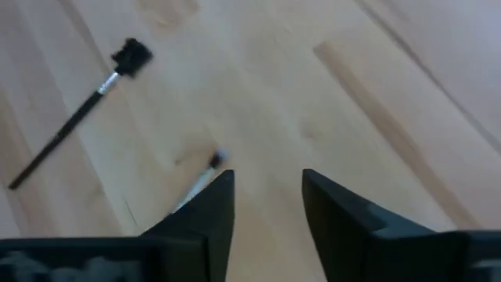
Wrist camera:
Operator: Splitting the image down the middle and listing items per half, on which half's list, right or left, does the silver ferrule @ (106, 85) not appear?
Robot: right
Operator: If horizontal pixel positions are counted from the image's left edge, is the silver ferrule's value larger or smaller than the gripper's?
Robot: smaller
